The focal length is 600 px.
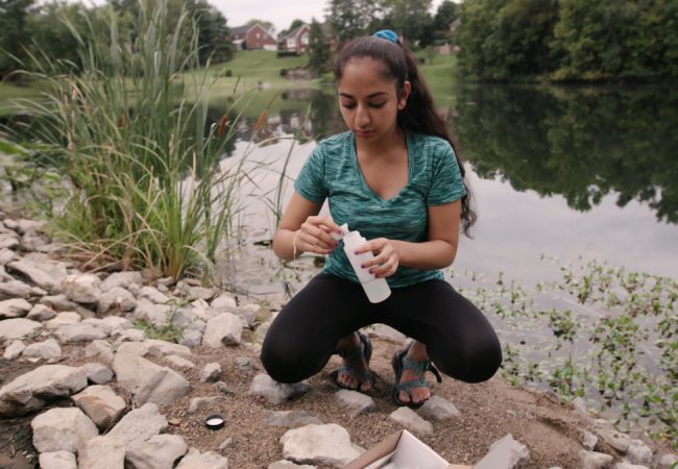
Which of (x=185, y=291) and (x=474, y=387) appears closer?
(x=474, y=387)

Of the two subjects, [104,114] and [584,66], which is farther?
[584,66]

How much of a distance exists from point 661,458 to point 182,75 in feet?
9.81

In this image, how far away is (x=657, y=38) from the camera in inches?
984

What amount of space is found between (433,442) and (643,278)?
2529 mm

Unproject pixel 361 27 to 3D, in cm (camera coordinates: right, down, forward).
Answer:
(106, -982, 2838)

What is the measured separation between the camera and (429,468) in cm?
141

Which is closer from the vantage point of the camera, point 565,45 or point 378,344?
point 378,344

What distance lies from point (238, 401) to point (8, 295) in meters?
1.42

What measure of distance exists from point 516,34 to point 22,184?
30.8 meters

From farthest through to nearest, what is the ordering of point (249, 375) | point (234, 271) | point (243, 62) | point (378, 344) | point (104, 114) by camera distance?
point (243, 62), point (234, 271), point (104, 114), point (378, 344), point (249, 375)

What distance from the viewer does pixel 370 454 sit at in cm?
140

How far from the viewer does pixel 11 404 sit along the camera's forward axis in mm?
1614

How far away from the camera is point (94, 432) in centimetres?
160

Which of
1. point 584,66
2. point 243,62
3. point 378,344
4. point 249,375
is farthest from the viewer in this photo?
point 243,62

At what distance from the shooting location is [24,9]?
58.2 ft

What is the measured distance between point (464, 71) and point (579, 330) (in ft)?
117

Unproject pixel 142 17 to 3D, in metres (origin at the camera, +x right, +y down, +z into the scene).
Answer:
(-1.13, -1.25, 3.45)

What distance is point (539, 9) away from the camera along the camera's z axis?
104 ft

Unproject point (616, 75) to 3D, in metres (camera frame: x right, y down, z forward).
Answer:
(12.05, -6.90, 25.95)

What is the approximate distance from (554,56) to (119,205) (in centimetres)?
3071

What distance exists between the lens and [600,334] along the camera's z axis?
2.93 meters

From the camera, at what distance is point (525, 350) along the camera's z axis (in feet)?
9.23
